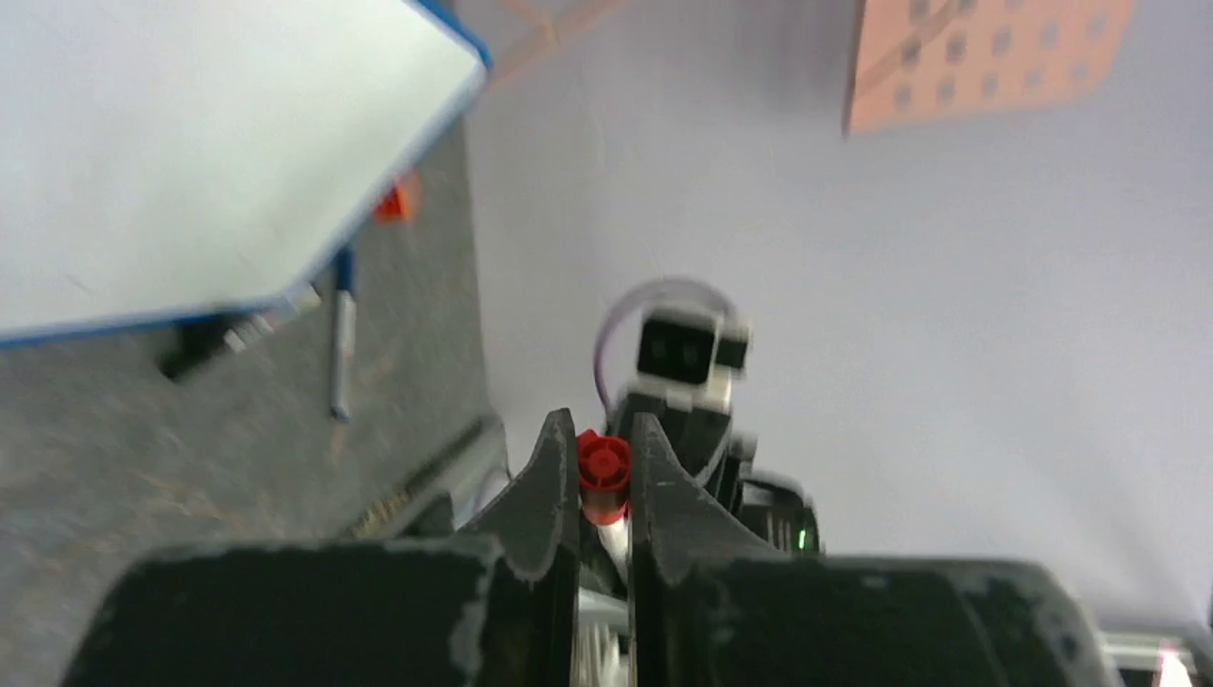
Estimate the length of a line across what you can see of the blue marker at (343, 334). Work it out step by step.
Real size ≈ 13.9 cm
Opposite edges: (341, 420), (346, 246)
Apparent size = √((346 - 341)² + (420 - 246)²) = 174 px
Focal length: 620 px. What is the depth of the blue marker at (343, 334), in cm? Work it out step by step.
Depth = focal length · real size / apparent size = 620 · 13.9 / 174 = 49.5 cm
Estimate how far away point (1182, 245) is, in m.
0.713
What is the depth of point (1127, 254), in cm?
72.2
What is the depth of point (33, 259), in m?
0.224
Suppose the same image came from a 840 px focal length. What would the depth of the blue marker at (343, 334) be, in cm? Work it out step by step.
Depth = focal length · real size / apparent size = 840 · 13.9 / 174 = 67.1 cm
